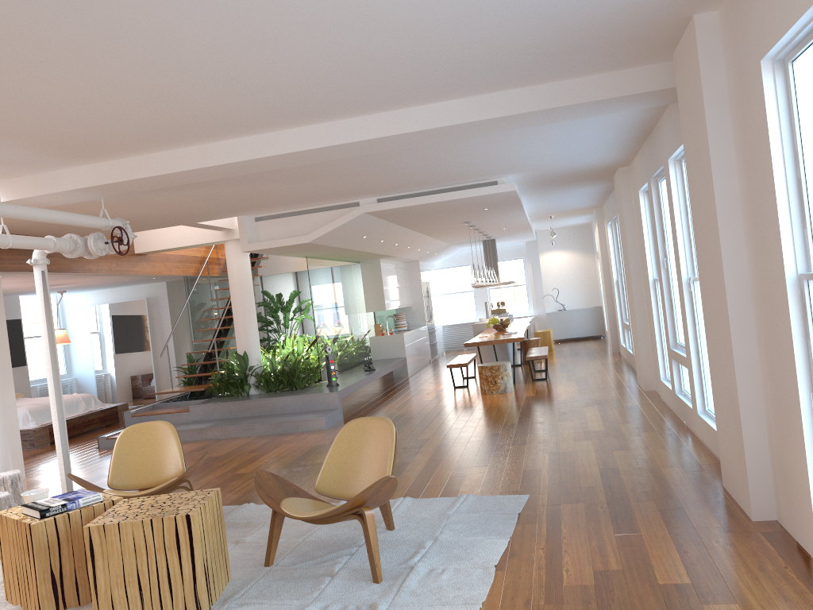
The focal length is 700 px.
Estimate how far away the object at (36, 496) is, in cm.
404.2
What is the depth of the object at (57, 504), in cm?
391.2
